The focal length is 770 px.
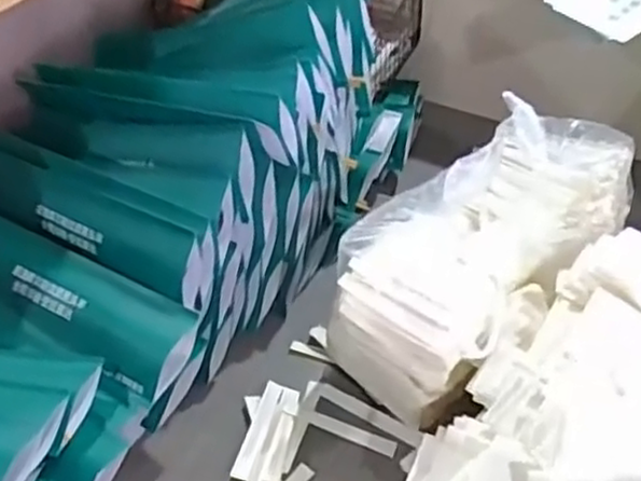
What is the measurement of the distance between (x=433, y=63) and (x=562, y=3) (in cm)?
19.1

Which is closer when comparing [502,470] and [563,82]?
[502,470]

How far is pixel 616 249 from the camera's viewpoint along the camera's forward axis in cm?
56.6

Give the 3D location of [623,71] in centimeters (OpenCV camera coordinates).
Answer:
(31.7, -17.6, 81.3)

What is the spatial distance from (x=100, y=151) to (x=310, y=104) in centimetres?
18.7

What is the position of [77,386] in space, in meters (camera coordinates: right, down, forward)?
(-0.166, 0.100, 0.520)

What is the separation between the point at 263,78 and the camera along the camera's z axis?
622 mm

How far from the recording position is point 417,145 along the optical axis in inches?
36.48

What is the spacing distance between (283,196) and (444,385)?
0.644ft

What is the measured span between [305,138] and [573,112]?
1.189 feet

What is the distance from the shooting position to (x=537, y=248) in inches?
23.28

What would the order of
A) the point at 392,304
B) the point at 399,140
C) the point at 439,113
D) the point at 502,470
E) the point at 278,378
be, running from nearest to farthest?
the point at 502,470 → the point at 392,304 → the point at 278,378 → the point at 399,140 → the point at 439,113

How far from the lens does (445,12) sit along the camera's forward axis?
86.3cm

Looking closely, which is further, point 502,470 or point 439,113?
point 439,113

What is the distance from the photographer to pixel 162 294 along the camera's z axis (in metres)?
0.568

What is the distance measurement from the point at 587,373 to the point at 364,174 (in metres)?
0.312

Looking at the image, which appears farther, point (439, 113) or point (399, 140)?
point (439, 113)

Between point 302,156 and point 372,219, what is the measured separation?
0.401 feet

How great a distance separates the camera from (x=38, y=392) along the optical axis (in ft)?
1.702

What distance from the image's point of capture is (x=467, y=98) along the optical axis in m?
0.902

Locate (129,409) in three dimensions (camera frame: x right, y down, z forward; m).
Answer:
(-0.134, 0.118, 0.535)

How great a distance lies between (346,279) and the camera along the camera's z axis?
0.548 m

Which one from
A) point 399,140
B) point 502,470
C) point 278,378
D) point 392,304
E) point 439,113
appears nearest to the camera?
point 502,470
